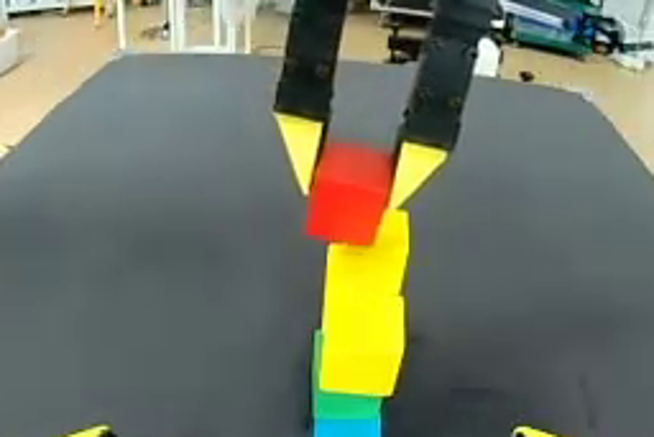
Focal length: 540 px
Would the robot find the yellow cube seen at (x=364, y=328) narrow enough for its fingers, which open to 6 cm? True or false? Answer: true
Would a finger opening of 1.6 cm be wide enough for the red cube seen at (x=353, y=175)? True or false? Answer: false
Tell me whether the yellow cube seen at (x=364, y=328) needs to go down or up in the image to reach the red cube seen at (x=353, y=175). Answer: up
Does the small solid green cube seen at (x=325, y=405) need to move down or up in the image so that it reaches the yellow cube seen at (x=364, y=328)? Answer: up
